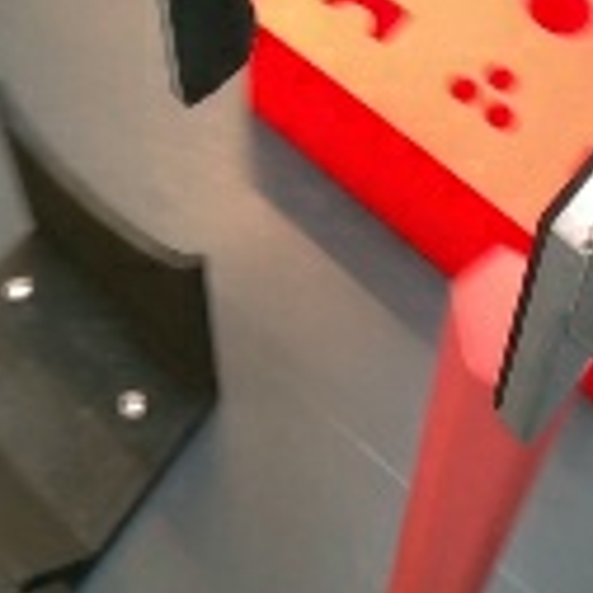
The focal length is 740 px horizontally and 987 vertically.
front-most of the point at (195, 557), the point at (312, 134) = the point at (195, 557)
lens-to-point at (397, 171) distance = 35.3 cm
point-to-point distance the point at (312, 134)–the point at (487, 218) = 10.4 cm
